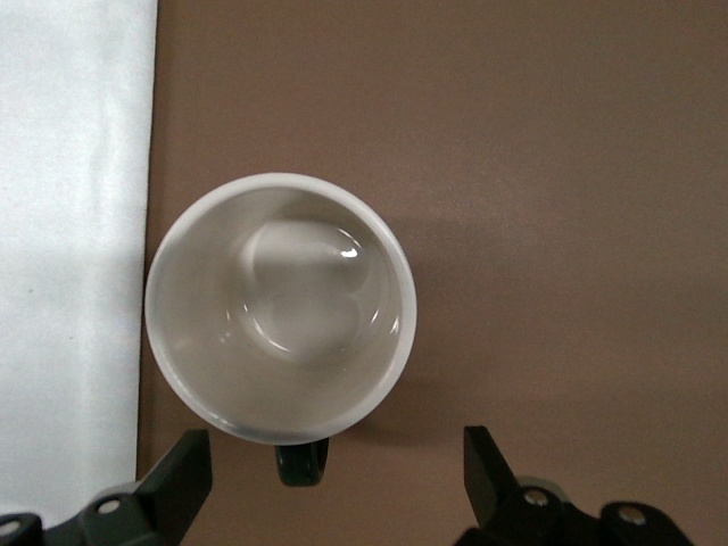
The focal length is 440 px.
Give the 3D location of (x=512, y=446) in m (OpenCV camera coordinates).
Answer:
(0.080, 0.094, 0.241)

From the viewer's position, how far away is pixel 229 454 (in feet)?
0.80

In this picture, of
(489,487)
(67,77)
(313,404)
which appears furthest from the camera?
(67,77)

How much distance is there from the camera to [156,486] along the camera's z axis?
0.375ft

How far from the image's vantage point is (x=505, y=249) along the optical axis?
234 millimetres

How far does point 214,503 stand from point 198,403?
0.12m

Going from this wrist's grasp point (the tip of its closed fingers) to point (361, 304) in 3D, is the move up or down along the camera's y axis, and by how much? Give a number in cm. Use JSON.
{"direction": "up", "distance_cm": 4.4}

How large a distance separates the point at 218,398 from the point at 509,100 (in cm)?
20.1

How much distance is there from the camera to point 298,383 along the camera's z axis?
0.22 metres

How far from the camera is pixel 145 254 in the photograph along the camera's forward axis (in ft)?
0.78

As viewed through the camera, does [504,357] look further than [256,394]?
Yes

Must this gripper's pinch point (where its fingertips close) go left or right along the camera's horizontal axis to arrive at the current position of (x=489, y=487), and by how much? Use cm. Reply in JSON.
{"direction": "right", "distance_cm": 4.3}

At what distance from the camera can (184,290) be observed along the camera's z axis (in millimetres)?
180

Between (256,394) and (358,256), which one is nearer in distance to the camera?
(256,394)

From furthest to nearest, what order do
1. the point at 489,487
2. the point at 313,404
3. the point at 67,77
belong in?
the point at 67,77
the point at 313,404
the point at 489,487

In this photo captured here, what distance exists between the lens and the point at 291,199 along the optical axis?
0.21 metres

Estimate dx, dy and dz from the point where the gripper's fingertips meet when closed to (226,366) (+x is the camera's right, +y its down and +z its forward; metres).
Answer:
(-0.051, -0.019, 0.030)

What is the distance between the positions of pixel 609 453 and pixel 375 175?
0.20 meters

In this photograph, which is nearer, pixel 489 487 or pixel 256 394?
pixel 489 487

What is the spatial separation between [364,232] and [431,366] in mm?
81

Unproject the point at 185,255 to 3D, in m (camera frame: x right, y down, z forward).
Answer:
(-0.070, -0.008, 0.171)

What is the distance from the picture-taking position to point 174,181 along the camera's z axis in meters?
0.23

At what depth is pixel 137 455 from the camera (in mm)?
246

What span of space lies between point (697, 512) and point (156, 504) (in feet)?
0.92

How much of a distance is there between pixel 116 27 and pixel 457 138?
0.19 m

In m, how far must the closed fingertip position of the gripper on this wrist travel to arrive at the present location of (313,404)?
0.02

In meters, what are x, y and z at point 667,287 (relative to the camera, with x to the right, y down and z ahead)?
(0.161, 0.007, 0.234)
